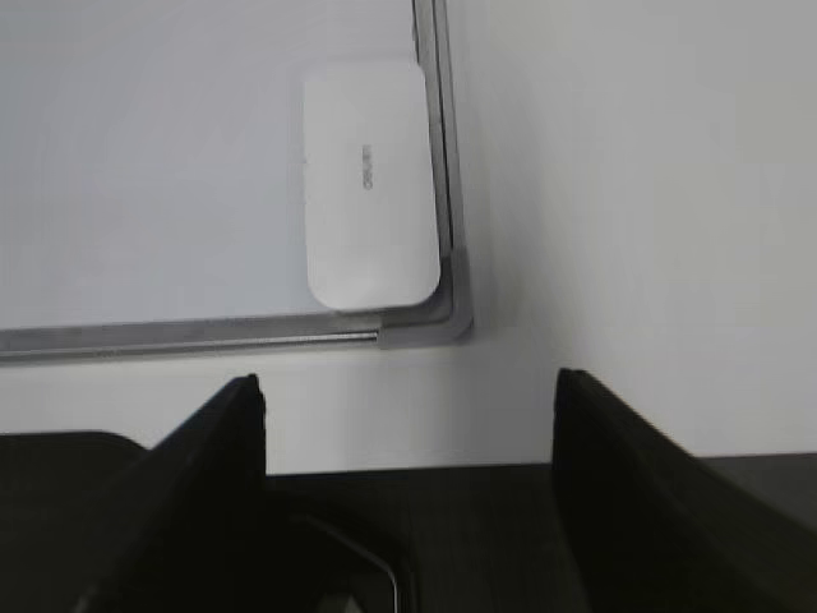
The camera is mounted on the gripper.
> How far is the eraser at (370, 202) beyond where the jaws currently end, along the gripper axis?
205 millimeters
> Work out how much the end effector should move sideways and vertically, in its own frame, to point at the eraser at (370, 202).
14 millimeters to the left, 20 millimeters down
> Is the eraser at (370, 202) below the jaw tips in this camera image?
no
